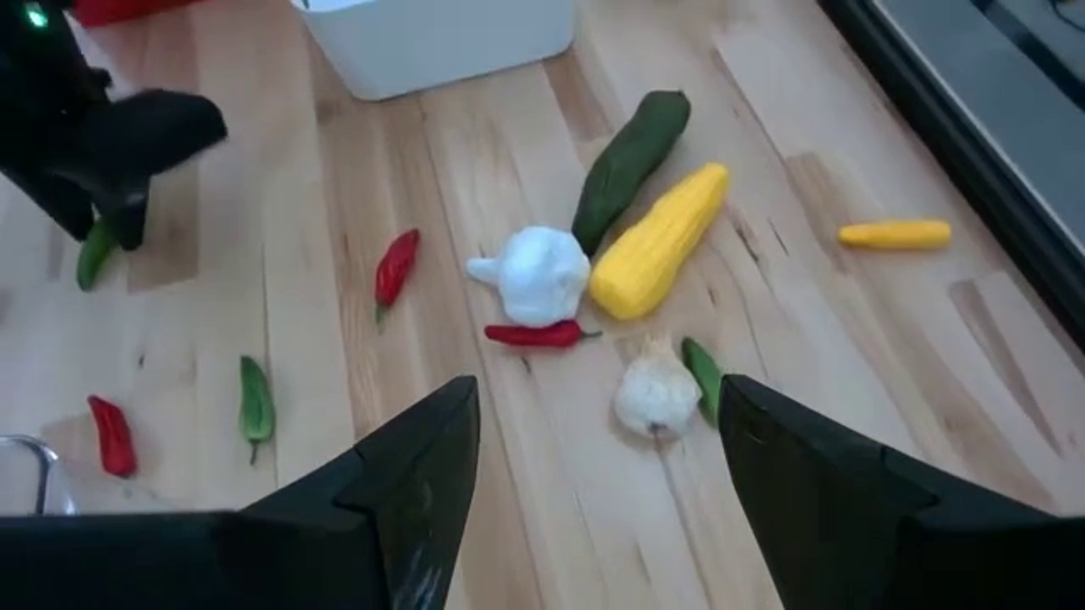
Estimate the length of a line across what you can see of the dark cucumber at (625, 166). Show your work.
True size ≈ 3.3 cm
Endpoints: (604, 150), (645, 181)
Size in the image = sqrt((645 - 604)^2 + (181 - 150)^2) = 51 px
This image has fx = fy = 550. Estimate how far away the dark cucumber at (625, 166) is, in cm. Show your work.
Distance = focal length * true size / size in the image = 550 * 3.3 / 51 = 35.6 cm
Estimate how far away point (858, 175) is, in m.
0.364
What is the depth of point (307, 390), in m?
0.315
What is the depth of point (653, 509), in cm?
27.9
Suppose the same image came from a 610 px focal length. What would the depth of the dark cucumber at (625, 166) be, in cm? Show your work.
Distance = focal length * true size / size in the image = 610 * 3.3 / 51 = 39.5 cm
